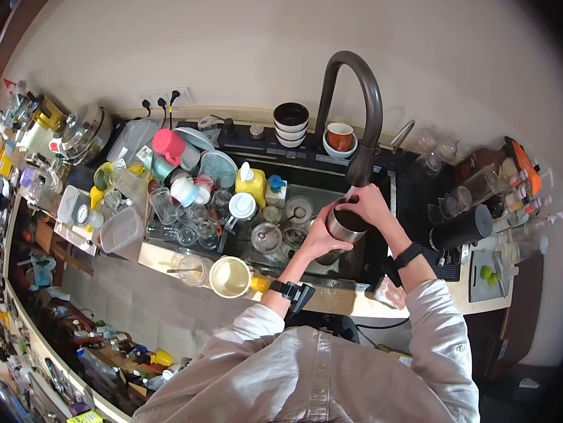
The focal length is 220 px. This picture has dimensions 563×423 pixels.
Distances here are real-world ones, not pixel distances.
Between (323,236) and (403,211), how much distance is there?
1.114 ft

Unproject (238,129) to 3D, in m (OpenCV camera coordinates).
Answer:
(-0.129, -0.246, 0.612)

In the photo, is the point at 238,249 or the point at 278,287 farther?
the point at 238,249

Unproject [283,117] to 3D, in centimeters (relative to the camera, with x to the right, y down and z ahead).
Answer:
(0.9, -25.4, 54.7)

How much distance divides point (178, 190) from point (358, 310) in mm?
586

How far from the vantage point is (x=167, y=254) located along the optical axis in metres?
0.548

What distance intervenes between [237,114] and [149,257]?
53.8 centimetres

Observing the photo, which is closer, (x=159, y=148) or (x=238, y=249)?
(x=159, y=148)

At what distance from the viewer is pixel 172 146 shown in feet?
1.732

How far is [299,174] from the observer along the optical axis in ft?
2.912

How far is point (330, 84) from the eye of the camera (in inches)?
15.70

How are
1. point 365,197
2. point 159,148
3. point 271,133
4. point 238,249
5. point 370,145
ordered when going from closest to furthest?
point 370,145 < point 365,197 < point 159,148 < point 271,133 < point 238,249

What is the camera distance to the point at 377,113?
28.3cm

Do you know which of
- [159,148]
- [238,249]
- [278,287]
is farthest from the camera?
[238,249]

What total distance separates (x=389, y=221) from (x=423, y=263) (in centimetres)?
11.2

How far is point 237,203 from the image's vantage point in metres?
0.572

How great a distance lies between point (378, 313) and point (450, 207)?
0.371 meters

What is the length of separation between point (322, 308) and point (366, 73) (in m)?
0.533

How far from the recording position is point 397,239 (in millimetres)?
385

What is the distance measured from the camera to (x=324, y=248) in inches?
17.70

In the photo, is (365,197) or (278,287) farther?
(365,197)

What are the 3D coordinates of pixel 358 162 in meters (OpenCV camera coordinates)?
(0.141, -0.087, 0.368)

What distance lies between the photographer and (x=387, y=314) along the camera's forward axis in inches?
19.82
